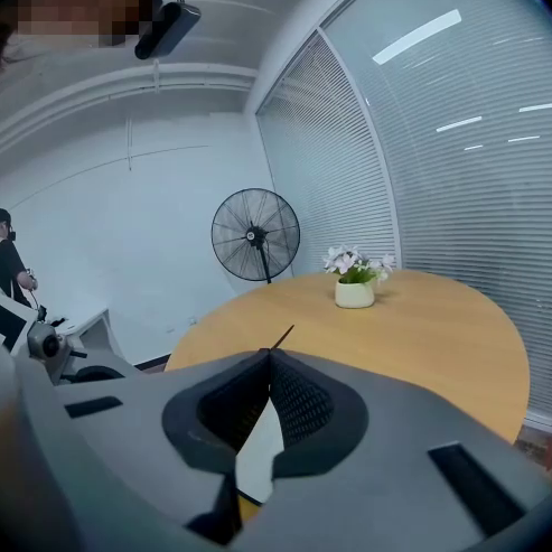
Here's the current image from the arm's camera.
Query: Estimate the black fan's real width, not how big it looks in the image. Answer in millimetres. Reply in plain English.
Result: 754 mm, roughly.
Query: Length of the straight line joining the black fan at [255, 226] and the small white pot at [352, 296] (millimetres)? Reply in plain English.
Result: Roughly 1094 mm.
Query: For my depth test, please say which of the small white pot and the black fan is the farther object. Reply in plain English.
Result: That's the black fan.
